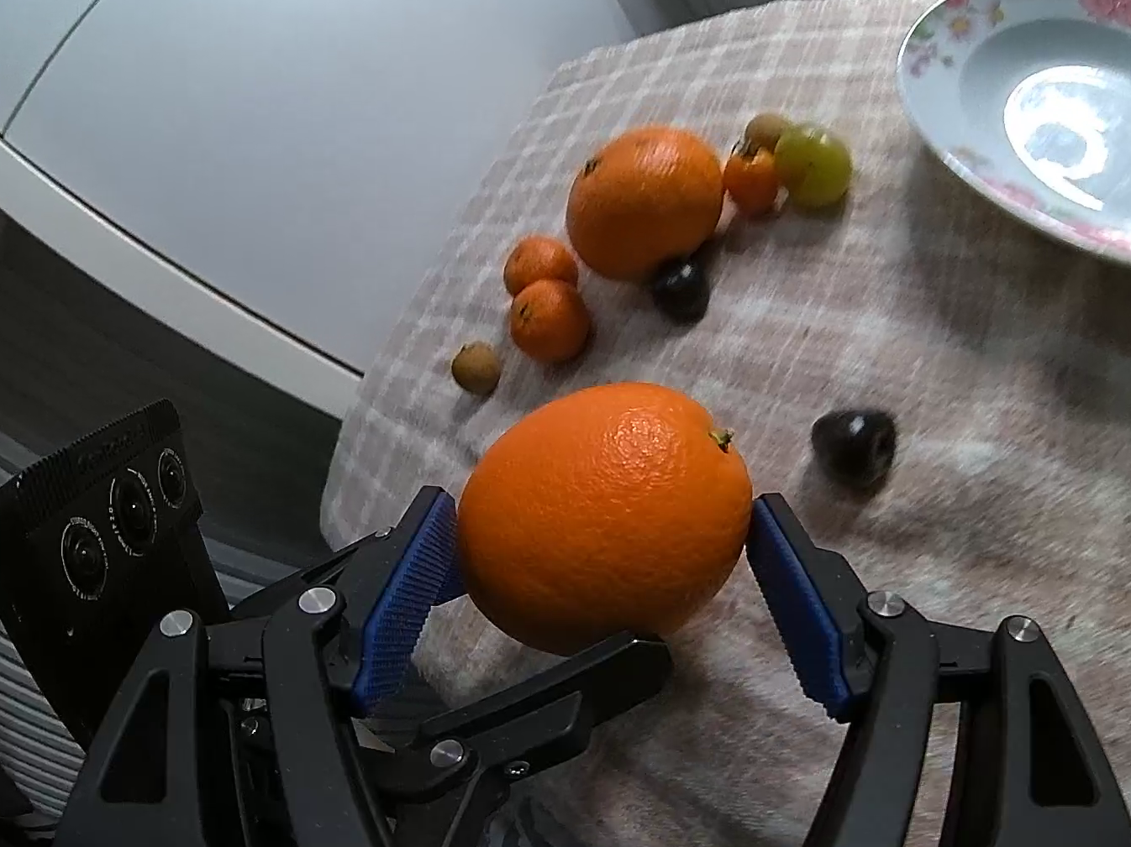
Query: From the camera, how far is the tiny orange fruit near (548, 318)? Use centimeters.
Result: 23.4
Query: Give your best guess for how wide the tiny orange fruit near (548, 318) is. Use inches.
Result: 1.5
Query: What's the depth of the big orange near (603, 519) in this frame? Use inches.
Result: 4.0
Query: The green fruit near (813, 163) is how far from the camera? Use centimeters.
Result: 18.0
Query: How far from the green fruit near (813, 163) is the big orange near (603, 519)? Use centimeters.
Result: 16.0
